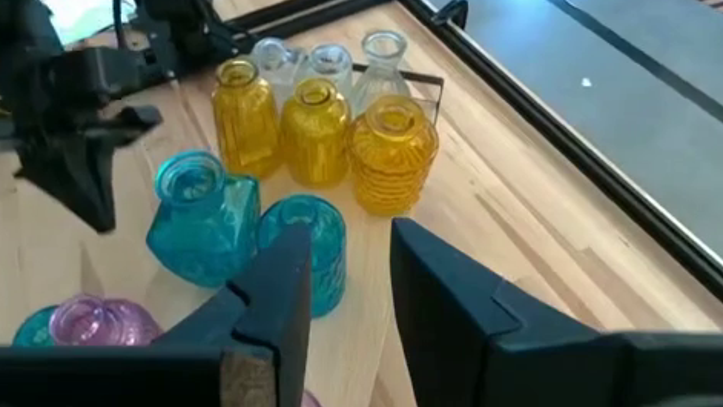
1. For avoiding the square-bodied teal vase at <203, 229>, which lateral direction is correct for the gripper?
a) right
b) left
a
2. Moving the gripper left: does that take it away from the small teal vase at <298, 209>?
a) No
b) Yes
a
